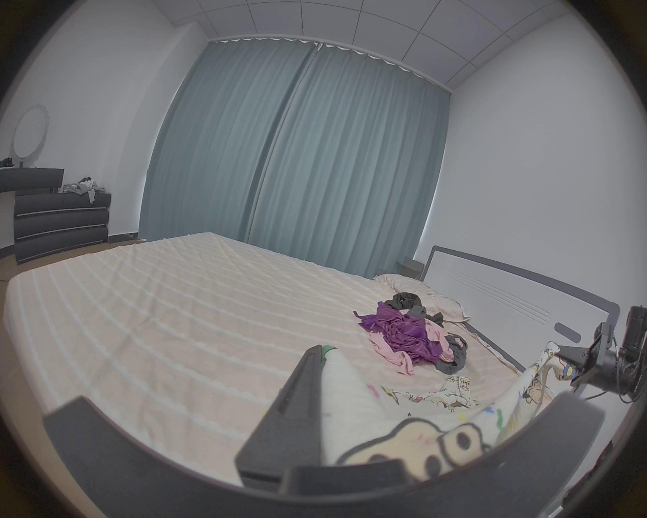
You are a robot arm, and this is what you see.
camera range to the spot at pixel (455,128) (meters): 1.33
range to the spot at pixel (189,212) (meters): 1.55
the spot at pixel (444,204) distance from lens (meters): 1.44
